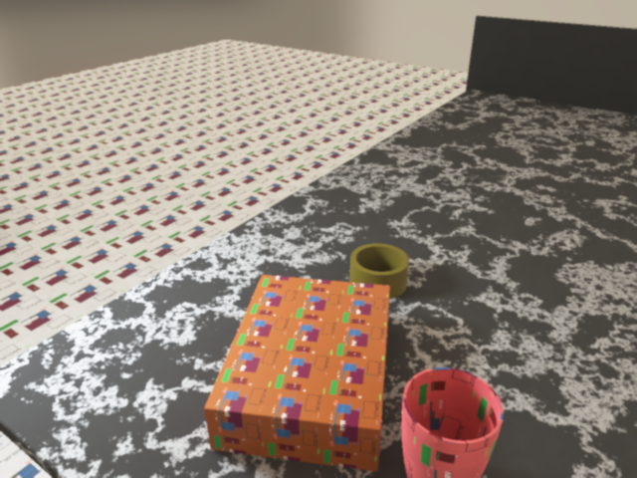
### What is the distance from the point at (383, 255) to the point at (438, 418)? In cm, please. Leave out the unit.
36

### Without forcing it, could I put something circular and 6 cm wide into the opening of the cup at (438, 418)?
Yes

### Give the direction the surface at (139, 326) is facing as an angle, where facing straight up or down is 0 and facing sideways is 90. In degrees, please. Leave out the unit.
0

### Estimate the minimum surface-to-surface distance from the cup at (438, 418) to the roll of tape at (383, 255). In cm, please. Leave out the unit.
28

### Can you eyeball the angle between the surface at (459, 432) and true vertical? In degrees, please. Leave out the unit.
9

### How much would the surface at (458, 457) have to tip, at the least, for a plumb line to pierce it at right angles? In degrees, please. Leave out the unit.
88

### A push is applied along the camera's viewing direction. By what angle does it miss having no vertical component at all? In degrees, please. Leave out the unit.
31

